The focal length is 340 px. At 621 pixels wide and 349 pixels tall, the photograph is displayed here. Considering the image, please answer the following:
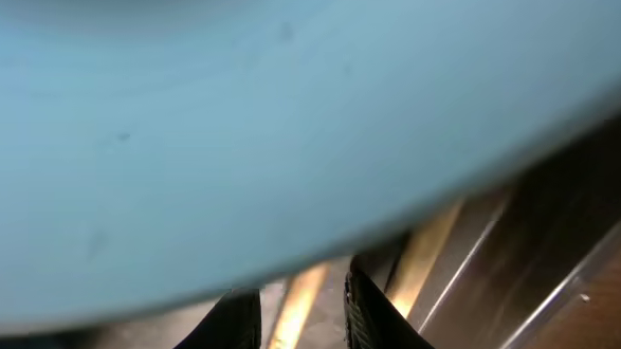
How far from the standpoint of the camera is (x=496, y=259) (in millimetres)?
104

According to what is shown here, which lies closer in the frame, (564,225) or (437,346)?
(564,225)

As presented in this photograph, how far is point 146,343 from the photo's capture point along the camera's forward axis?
116 mm

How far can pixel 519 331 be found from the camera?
117 millimetres

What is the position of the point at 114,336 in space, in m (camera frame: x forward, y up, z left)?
(0.114, -0.056, 0.067)

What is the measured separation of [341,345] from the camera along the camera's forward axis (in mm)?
121

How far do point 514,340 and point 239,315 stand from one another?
0.331ft

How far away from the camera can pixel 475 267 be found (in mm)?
106

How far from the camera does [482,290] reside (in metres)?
0.11

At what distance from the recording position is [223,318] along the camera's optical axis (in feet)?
0.22

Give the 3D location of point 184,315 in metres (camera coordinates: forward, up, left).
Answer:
(0.108, -0.045, 0.040)

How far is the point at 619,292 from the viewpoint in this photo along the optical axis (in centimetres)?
10.7

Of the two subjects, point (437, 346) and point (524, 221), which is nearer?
point (524, 221)

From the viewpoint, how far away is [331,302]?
10.9 centimetres

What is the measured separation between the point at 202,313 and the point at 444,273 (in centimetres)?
7.7

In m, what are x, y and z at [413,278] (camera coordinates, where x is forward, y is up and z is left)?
(0.108, -0.032, -0.032)

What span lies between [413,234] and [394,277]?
1.7 cm

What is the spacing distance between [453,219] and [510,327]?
5.0 centimetres

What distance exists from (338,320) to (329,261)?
0.03 metres
